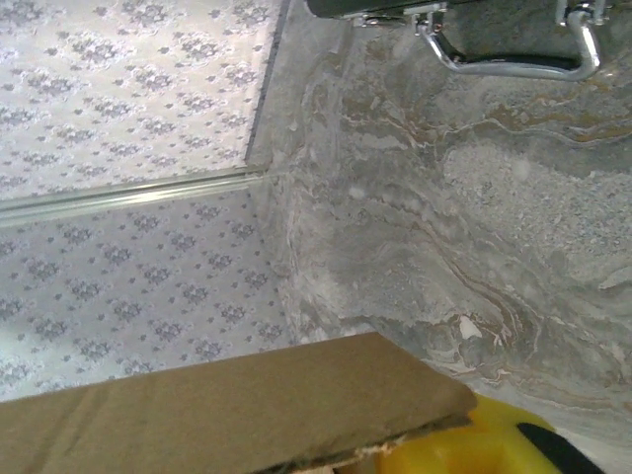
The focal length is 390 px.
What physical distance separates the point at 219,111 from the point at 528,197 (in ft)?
1.871

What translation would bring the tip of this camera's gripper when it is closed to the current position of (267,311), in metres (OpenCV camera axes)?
(-0.108, 0.122, 0.727)

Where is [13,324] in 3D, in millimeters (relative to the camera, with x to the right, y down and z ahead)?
(-548, 157, 688)

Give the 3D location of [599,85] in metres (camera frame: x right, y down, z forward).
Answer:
(0.129, -0.069, 0.174)

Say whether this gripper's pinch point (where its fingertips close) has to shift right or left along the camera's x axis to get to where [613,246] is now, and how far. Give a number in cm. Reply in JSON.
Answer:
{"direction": "right", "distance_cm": 14.1}

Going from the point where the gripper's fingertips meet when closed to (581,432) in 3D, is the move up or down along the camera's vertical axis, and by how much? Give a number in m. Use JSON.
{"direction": "down", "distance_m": 0.076}

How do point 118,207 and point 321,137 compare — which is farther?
point 118,207

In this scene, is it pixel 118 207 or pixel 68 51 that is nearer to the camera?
pixel 68 51

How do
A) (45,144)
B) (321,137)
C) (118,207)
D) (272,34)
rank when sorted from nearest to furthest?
(321,137), (272,34), (45,144), (118,207)

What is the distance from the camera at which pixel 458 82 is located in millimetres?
249

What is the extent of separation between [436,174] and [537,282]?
0.342 feet

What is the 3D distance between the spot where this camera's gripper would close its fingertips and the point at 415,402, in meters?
0.028

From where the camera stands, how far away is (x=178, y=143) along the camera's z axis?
721 mm

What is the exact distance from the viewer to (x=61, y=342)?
69.9cm

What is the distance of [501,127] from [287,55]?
0.352 m

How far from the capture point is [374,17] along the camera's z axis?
24.8 cm

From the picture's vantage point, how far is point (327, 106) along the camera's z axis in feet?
1.400

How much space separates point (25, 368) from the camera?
67.0cm

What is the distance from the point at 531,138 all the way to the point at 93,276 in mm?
788

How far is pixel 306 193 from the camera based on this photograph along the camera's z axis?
53.7 cm

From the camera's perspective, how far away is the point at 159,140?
69.5 centimetres

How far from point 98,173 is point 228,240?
28.4 centimetres

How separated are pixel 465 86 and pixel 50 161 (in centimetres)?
69.0

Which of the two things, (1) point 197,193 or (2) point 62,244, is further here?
(1) point 197,193

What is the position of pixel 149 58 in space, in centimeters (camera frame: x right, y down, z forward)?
(-22.8, -24.3, 51.9)

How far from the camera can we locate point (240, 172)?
881 millimetres

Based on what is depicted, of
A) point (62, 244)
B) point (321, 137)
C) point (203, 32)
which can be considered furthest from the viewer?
point (62, 244)
